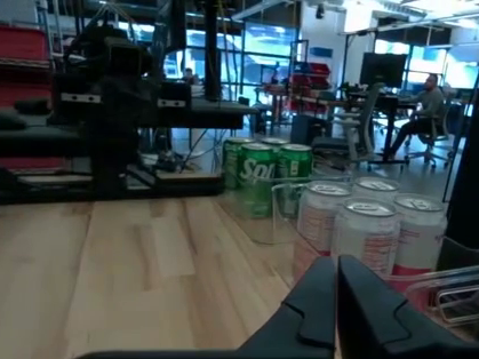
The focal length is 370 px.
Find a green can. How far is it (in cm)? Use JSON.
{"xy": [257, 156], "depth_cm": 62.1}
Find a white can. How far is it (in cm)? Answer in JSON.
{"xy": [367, 221], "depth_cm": 35.2}
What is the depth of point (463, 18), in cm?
439.0
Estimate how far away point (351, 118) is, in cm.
359.2
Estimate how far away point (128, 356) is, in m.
0.04
